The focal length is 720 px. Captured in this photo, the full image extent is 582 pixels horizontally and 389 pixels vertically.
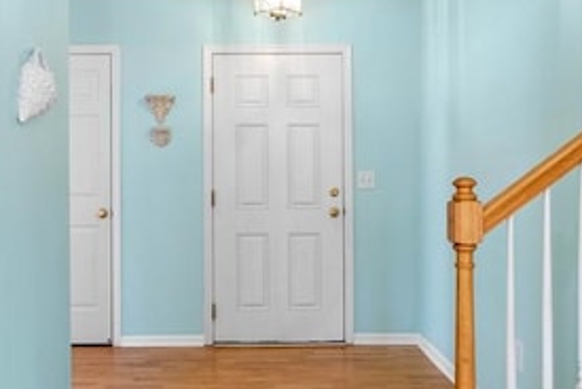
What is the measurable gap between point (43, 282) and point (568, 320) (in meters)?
1.86

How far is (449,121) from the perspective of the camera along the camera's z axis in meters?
3.90

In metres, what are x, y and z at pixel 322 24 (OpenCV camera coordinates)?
(0.20, -1.11, 4.65)

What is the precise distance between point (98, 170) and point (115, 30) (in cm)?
91

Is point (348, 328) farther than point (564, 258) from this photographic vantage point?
Yes

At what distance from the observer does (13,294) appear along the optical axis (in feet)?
7.86

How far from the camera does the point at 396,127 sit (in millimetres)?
4709

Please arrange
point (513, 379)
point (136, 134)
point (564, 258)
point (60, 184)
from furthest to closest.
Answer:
point (136, 134), point (60, 184), point (564, 258), point (513, 379)

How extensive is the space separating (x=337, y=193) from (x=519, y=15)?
208 cm

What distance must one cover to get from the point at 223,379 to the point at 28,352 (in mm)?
1539

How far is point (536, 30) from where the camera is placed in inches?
104

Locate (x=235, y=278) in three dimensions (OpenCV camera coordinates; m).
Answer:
(-0.36, 0.54, 4.71)

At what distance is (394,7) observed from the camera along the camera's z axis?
15.3 feet

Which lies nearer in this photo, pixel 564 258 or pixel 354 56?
pixel 564 258

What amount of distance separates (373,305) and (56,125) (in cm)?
261

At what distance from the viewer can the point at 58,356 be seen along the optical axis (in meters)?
2.91

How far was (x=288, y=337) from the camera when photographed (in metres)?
4.71

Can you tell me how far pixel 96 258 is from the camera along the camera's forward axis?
15.2ft

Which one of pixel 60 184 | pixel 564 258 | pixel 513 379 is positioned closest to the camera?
pixel 513 379

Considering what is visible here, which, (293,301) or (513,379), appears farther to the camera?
(293,301)

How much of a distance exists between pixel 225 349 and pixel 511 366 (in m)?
2.91

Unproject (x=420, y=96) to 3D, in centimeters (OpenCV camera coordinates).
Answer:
(83, -64, 468)

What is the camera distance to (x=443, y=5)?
157 inches
